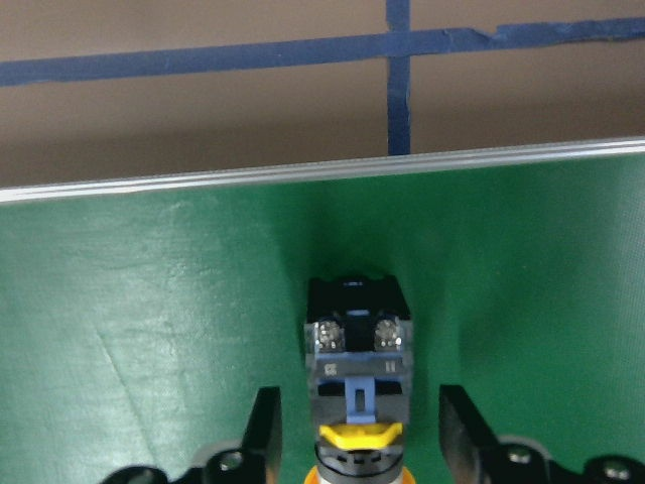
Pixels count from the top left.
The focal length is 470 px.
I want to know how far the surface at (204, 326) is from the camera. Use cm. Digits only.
16.6
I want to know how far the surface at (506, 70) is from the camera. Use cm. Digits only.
20.5
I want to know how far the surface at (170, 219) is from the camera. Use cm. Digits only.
15.6
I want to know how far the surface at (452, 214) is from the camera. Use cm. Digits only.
15.5
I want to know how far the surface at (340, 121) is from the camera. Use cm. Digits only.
21.2
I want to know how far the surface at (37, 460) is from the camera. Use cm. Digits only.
18.0
